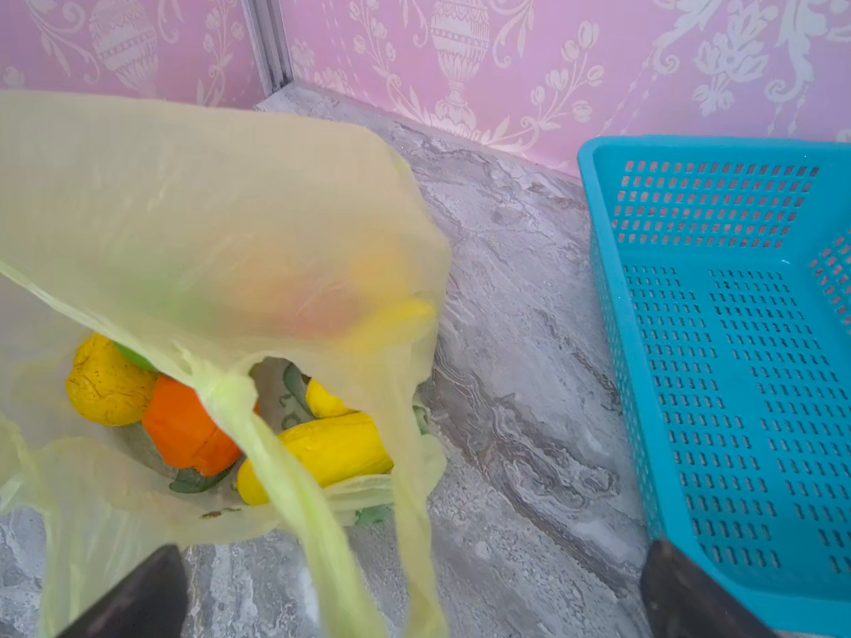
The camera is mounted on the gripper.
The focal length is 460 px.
| measured depth of the elongated wrinkled yellow fruit @ (334, 447) | 293 mm. |
| the elongated wrinkled yellow fruit @ (334, 447) lateral position vs fingertips | Left 45 mm. |
